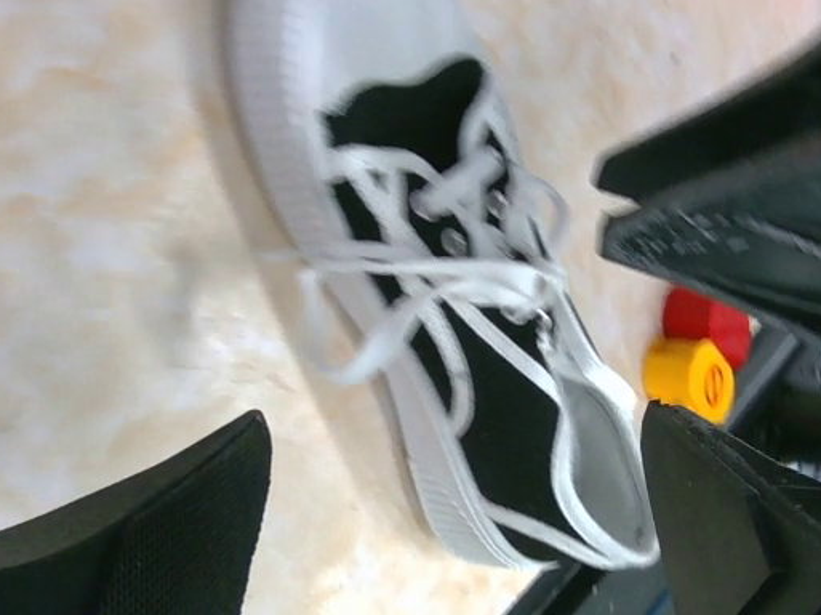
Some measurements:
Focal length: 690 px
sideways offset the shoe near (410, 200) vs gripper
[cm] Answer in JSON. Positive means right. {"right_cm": -1.7}
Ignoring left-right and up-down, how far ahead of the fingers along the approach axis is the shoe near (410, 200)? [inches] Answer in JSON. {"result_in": 3.4}
